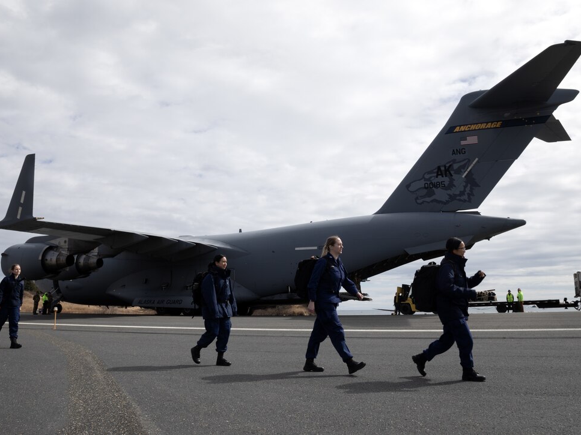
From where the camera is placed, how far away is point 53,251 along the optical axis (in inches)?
753

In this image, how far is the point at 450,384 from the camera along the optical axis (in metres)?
5.13

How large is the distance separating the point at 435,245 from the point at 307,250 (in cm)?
436

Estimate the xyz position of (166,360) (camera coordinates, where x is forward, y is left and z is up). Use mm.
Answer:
(7091, 1764, -2038)

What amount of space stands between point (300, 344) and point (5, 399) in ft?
16.5

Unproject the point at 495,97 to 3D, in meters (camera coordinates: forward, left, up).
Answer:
(14.61, -5.97, 3.50)

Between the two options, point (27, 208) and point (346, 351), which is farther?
point (27, 208)

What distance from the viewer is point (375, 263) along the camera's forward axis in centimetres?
1644

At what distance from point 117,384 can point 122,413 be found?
4.31ft

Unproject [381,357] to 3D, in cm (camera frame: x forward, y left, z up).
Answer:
(704, -129, -198)

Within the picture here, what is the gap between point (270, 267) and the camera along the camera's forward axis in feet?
59.3

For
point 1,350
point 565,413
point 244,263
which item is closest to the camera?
point 565,413

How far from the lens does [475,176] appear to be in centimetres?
1551

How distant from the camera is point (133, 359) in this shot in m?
7.14

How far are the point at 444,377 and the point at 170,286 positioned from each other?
1555 cm

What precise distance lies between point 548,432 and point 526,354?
3935 millimetres

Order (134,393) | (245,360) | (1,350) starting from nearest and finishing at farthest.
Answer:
(134,393) < (245,360) < (1,350)

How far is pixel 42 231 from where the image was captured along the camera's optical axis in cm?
1732

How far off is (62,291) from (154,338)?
47.2 ft

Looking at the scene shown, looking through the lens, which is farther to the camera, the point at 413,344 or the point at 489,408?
the point at 413,344

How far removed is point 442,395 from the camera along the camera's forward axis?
4.62m

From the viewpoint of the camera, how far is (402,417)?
385cm

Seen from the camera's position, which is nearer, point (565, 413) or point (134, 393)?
point (565, 413)
